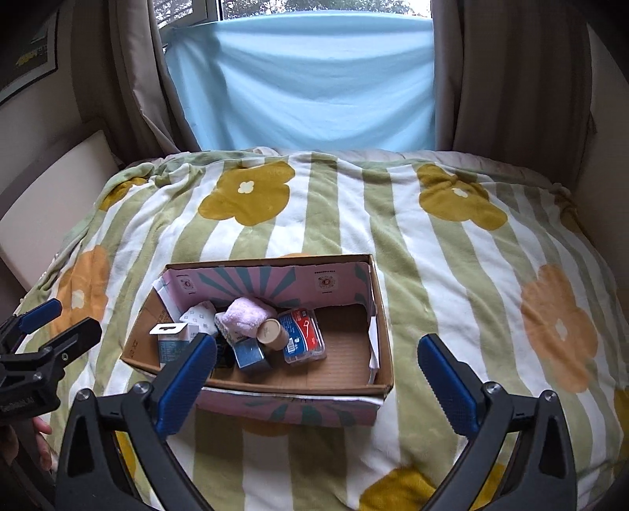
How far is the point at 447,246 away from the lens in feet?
1.320

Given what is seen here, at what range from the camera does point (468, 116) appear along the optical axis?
0.580 metres

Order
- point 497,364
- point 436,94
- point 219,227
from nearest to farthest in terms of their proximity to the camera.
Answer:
point 497,364, point 219,227, point 436,94

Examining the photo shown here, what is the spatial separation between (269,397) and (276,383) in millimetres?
97

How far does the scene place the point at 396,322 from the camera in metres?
0.311

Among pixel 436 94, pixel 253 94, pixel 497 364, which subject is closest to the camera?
pixel 497 364

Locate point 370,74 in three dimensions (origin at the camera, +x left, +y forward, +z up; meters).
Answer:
(-0.200, 0.655, 0.705)

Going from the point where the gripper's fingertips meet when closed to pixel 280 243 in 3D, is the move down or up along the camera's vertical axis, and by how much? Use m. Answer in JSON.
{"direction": "up", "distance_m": 0.081}

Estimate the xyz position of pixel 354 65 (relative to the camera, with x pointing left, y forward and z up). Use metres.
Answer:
(-0.140, 0.637, 0.731)

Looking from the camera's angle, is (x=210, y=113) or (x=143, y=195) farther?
(x=210, y=113)

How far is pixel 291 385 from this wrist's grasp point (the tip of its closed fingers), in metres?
0.180

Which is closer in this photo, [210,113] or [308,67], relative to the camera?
[308,67]

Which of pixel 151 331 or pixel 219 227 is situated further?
pixel 219 227

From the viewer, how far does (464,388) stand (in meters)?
0.066

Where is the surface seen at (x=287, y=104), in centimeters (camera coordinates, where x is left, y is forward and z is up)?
(10.5, 78.2, 63.3)

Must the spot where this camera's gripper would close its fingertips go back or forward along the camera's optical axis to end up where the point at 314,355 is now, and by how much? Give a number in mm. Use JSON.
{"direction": "forward", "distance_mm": 151}

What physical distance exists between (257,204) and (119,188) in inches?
17.37

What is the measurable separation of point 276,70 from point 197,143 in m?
0.460

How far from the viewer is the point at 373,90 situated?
0.704 metres

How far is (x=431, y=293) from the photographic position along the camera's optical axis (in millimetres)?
337

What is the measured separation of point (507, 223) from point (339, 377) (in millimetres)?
489

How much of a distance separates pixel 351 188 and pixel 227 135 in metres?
0.693

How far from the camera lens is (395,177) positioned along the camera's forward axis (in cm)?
55.8

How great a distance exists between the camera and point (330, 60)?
24.98 inches

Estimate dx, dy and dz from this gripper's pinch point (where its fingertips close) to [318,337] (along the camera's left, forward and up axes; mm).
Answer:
(-3, 161, -49)

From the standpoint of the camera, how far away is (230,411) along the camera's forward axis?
244 millimetres

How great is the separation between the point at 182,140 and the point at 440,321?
1.105 metres
